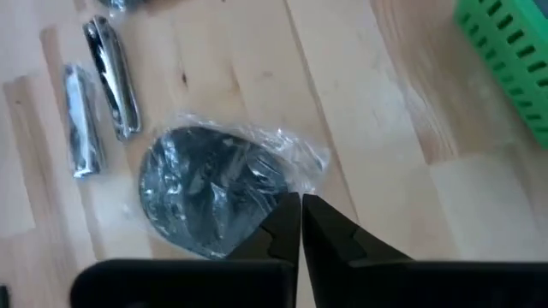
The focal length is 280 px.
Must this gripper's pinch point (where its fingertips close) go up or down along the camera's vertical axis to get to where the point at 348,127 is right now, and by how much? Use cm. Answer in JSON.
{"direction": "up", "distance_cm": 3.5}

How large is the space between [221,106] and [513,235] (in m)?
0.17

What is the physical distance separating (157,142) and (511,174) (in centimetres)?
20.1

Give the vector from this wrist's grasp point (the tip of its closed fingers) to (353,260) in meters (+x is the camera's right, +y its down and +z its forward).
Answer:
(0.006, 0.003, -0.051)

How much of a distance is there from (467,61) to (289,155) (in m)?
0.11

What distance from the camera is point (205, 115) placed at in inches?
6.87

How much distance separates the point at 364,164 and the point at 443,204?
0.04m

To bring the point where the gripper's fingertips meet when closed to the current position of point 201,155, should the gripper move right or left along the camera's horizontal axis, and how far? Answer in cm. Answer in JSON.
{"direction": "left", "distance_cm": 5.4}

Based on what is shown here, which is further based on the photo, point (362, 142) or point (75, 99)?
point (75, 99)

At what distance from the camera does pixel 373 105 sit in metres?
0.15

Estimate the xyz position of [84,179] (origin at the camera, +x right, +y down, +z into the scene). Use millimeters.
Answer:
(-133, 16, 193)

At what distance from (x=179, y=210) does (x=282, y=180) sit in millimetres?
65

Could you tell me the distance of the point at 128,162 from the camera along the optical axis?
18.5cm

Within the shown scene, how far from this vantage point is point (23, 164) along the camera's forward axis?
0.666 feet

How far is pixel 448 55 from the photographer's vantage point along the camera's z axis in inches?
5.77

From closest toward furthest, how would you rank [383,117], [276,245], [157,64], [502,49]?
[276,245], [502,49], [383,117], [157,64]

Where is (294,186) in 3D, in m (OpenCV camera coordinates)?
(0.012, 0.017, 0.160)

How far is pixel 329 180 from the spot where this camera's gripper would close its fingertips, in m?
0.05

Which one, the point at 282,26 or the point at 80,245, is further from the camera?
the point at 80,245

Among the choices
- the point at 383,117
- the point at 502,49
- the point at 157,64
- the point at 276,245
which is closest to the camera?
the point at 276,245

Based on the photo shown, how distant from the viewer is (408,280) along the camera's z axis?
36 mm

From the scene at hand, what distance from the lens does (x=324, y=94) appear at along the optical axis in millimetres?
159

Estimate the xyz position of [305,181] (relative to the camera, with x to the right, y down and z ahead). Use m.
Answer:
(0.018, 0.015, 0.160)

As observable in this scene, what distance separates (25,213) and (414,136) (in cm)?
26.9

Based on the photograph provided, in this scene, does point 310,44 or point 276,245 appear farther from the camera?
point 310,44

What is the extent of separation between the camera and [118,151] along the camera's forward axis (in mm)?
187

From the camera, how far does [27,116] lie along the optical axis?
7.99 inches
